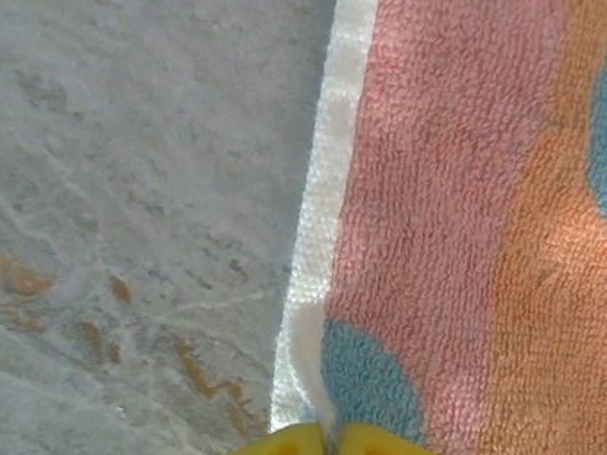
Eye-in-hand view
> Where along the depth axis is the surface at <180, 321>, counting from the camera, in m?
0.097 m.
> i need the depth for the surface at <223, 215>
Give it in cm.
9.7 cm.
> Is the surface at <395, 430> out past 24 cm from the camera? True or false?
False.
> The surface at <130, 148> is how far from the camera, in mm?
93 mm.
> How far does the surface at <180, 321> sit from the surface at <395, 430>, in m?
0.042 m.
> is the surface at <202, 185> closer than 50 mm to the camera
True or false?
False.
